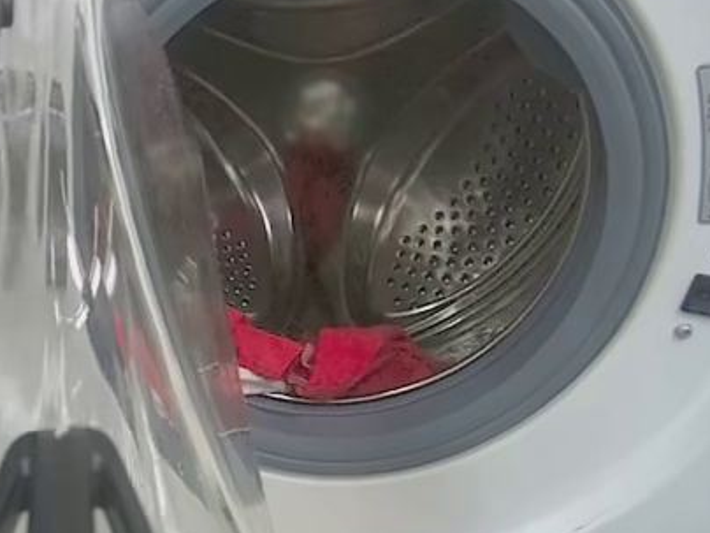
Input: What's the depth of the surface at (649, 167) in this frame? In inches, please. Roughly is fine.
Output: 20 in
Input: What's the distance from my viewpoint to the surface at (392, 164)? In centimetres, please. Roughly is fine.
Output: 84 cm
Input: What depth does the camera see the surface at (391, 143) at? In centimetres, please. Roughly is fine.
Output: 84 cm
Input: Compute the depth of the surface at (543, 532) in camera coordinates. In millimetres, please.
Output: 574 mm
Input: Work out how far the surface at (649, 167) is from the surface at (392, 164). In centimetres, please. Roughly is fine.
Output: 36 cm
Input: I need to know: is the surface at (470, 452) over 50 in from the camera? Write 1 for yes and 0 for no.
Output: 0
